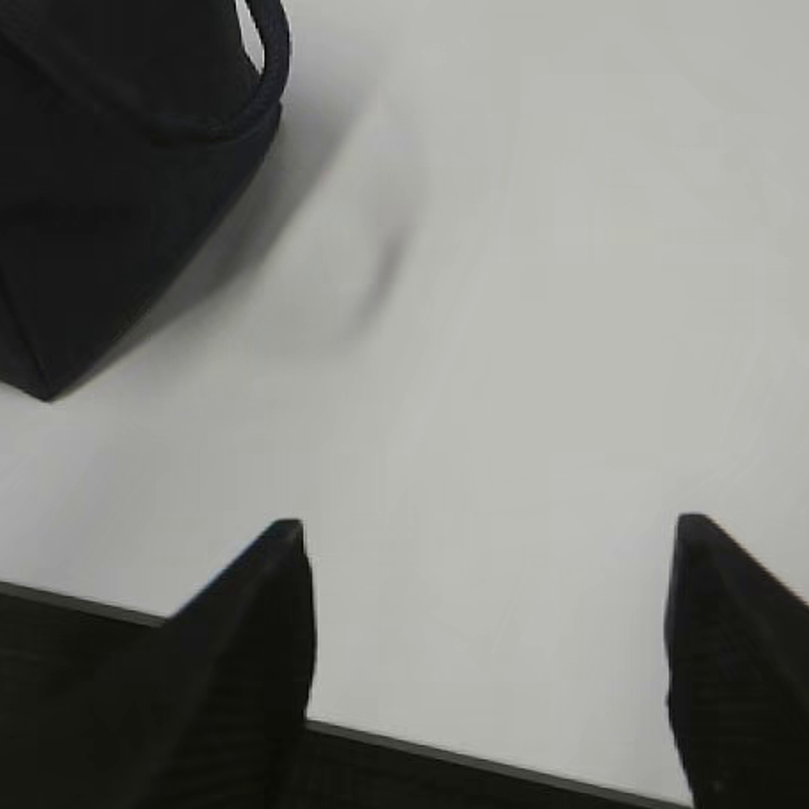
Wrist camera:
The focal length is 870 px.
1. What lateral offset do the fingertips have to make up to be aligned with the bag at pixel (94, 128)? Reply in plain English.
The horizontal offset in the image from the tool tip to the bag at pixel (94, 128) is 148 mm left.
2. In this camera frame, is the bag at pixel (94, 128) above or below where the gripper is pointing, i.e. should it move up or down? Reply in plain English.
For the jaws to point directly at the bag at pixel (94, 128), the camera frame direction is up.
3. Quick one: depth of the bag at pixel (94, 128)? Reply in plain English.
The distance from the camera to the bag at pixel (94, 128) is 342 mm.
